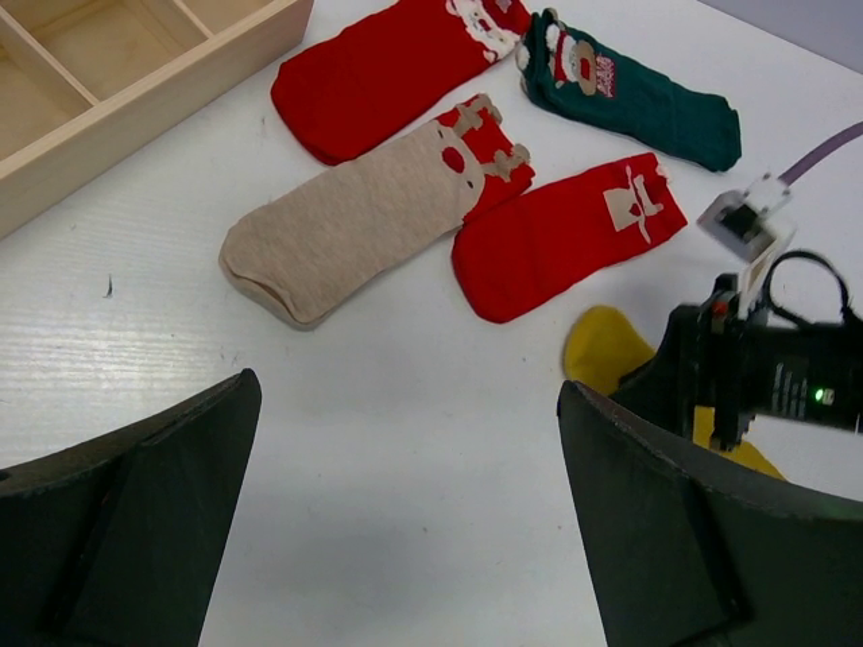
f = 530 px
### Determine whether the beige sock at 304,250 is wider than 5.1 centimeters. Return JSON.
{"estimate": true}

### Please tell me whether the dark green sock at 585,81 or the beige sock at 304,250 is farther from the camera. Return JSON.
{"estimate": "dark green sock"}

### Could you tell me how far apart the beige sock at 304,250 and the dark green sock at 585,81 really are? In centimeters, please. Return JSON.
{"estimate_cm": 30.7}

